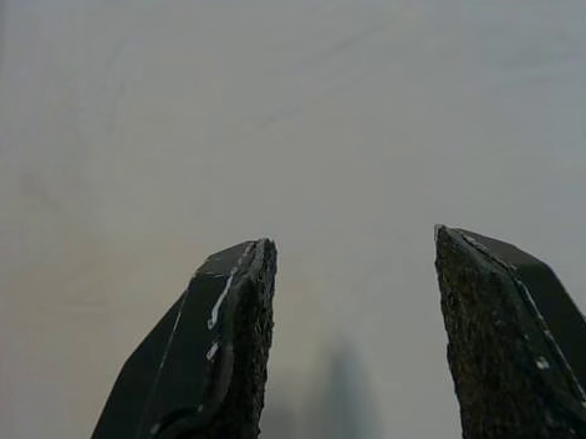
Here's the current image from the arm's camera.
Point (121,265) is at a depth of 0.253 m.
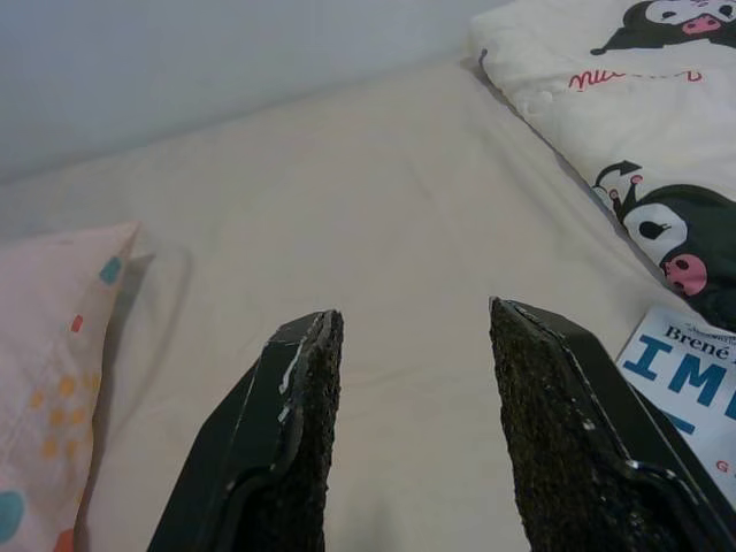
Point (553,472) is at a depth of 0.072 m.
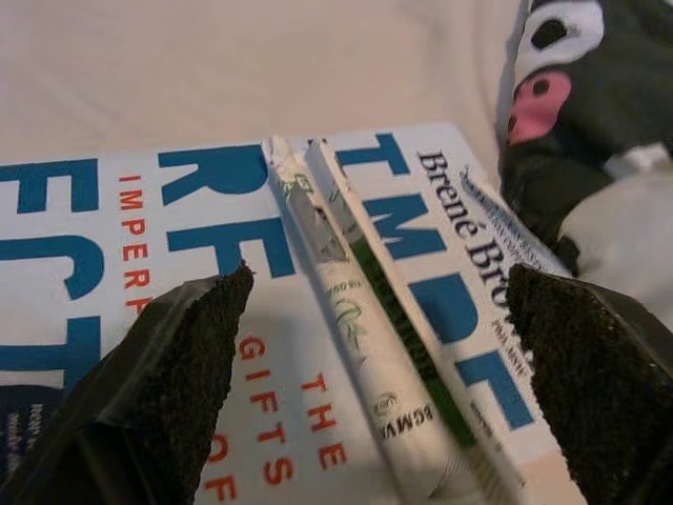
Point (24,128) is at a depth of 0.152 m.
